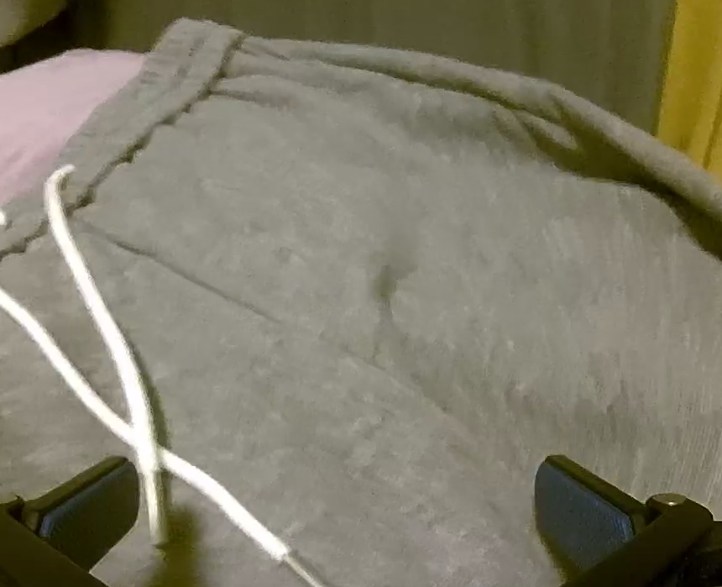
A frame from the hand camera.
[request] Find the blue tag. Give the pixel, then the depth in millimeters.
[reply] Not visible
[request] How far into the scene is the white drawstring at (123,359), counting from the camera, in millimeters? Digits only.
[reply] 197
[request] Can you tell how far the waistband at (130,149) is from the camera, in millimeters? Digits only.
[reply] 290
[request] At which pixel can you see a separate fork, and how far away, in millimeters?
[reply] Not found
[request] I need to know which of the surface at (96,248) and the surface at (170,516) is farther from the camera.
[reply] surface at (96,248)
